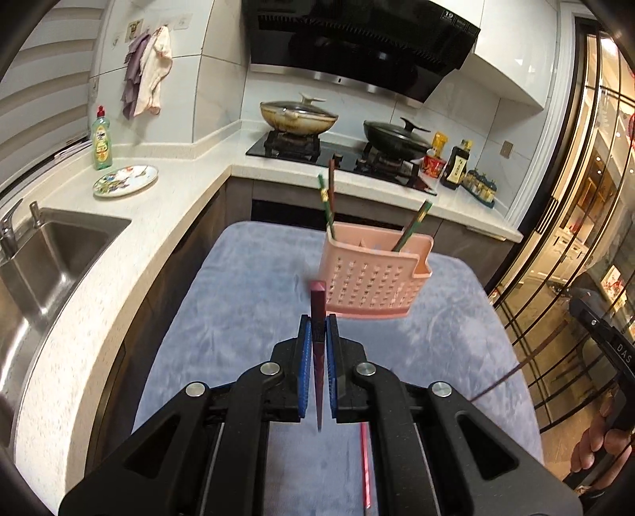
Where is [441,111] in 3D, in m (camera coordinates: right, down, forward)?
(0.695, -0.820, 1.063)

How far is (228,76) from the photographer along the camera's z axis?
739mm

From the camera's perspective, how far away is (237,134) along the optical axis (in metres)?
1.021

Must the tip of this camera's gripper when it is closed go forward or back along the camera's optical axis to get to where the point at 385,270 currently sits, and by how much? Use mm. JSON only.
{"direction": "forward", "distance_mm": 222}

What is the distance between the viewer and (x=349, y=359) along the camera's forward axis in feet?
0.287

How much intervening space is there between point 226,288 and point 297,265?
0.155 meters

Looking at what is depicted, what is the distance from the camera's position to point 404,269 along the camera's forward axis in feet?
1.162

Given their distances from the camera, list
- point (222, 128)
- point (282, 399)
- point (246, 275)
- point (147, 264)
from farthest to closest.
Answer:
point (222, 128) > point (246, 275) > point (147, 264) > point (282, 399)

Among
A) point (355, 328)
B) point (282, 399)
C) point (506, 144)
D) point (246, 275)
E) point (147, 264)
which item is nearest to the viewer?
point (282, 399)

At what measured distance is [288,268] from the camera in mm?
484

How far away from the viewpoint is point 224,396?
67mm

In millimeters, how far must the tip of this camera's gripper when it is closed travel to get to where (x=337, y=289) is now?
251

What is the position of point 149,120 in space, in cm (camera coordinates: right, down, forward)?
(-56.4, -45.9, 57.2)

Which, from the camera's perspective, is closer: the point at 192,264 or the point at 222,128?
the point at 192,264

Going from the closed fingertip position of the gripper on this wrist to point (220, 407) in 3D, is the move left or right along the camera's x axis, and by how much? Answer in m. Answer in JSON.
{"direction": "left", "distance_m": 0.030}

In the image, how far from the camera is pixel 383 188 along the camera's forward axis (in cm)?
79.5

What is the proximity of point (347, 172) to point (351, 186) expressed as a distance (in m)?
0.106

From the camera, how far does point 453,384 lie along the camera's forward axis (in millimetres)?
327

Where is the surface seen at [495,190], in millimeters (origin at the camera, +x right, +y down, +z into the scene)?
(945, -358, 1019)

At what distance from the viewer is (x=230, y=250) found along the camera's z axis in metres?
0.493

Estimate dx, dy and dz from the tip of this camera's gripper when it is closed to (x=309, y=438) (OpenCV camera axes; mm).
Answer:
(-11, 192, 115)

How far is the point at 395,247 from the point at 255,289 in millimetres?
253

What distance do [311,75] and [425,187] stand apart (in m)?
0.752

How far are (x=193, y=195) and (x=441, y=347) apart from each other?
0.616 metres

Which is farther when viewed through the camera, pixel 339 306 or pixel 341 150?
pixel 341 150

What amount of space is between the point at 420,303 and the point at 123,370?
1.848 ft

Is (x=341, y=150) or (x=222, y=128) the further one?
(x=341, y=150)
